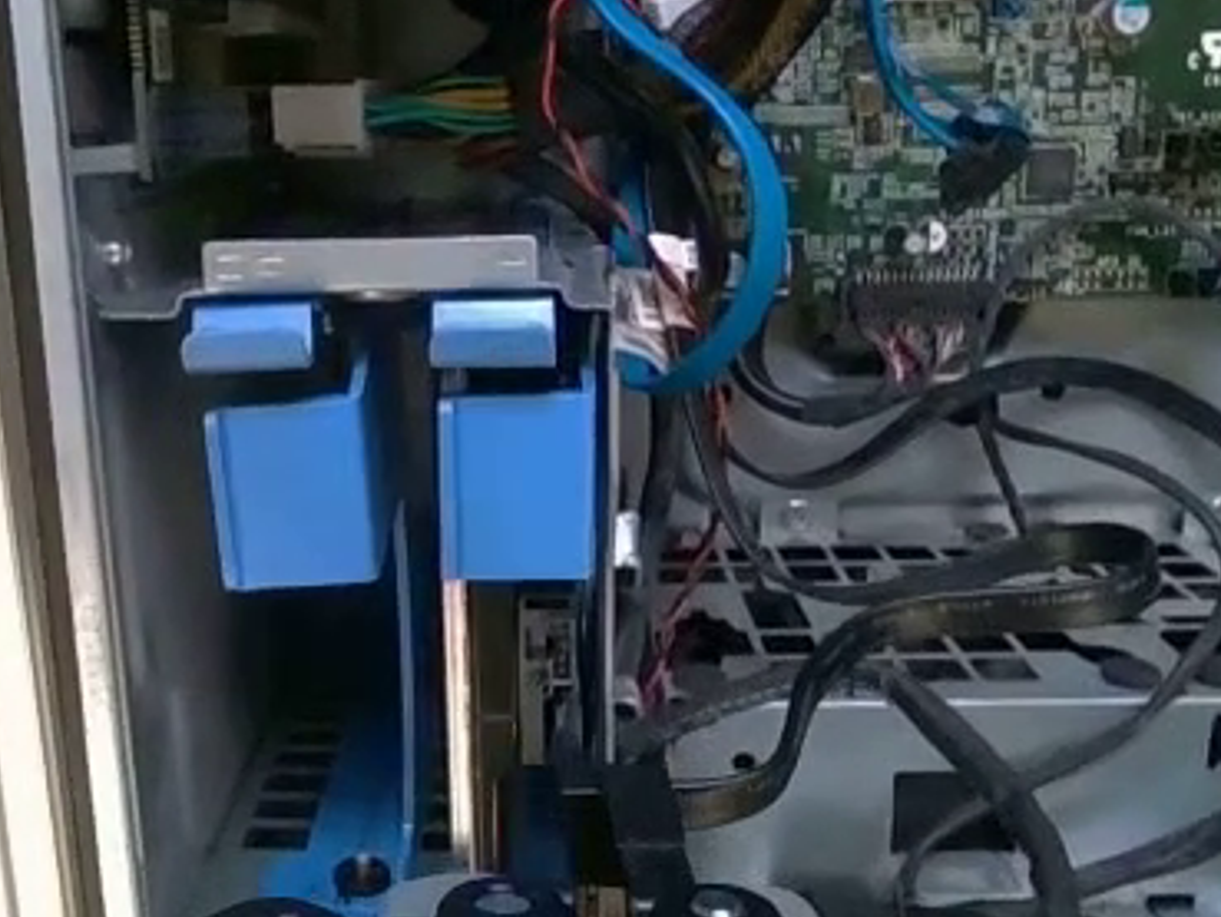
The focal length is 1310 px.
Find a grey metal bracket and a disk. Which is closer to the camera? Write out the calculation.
Grey metal bracket: at (355, 273), depth ≈ 17.2 cm
Disk: at (488, 729), depth ≈ 19.2 cm
Comparison: 17.2 < 19.2
Closer to the camera: grey metal bracket
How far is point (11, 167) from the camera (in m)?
0.159
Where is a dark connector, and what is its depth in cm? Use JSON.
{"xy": [577, 802], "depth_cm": 15.3}
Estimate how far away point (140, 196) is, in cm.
17.7
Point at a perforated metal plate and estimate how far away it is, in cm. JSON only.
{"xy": [1133, 660], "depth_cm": 25.2}
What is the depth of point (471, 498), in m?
0.177
